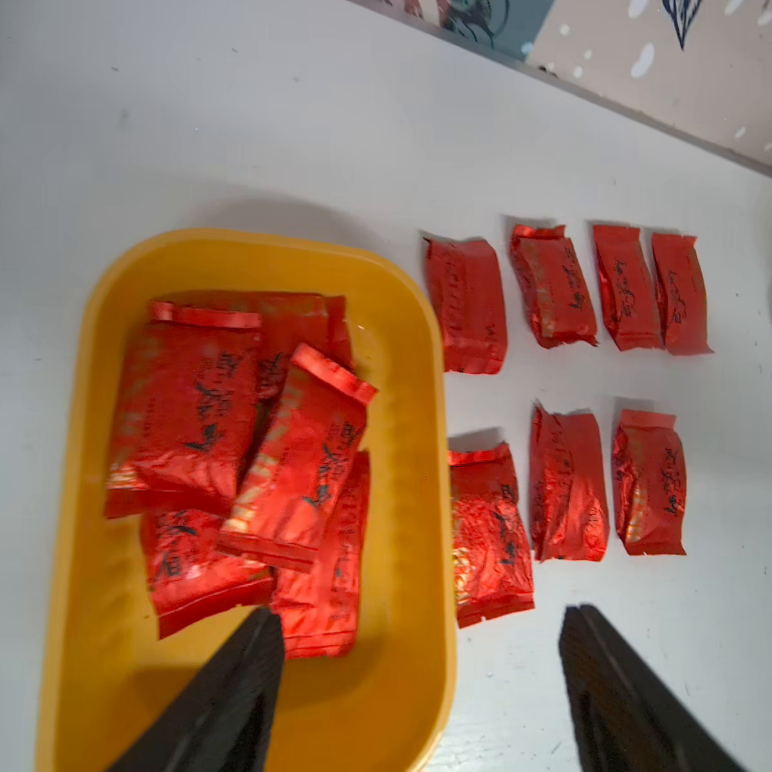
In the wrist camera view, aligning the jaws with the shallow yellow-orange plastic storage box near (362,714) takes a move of 0.03 m left and 0.16 m down.
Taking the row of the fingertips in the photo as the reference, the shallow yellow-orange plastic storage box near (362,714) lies below it.
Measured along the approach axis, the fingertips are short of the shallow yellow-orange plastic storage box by 0.07 m.
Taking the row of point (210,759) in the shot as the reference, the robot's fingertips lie above it.
